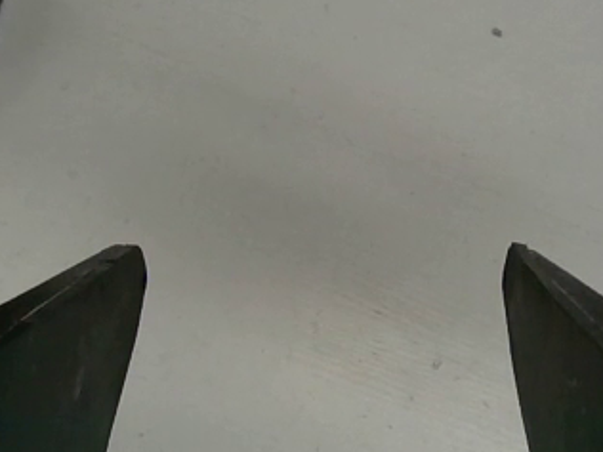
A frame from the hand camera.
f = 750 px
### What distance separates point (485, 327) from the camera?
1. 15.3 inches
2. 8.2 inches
1. 15.3 inches

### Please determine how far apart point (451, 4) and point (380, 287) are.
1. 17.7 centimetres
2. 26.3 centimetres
1. 17.7 centimetres

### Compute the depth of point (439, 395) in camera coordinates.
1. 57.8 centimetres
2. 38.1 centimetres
2. 38.1 centimetres

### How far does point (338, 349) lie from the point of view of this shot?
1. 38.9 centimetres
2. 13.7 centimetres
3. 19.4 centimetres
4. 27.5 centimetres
1. 38.9 centimetres

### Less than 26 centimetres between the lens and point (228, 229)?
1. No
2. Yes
1. No

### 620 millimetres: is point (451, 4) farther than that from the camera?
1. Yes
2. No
2. No

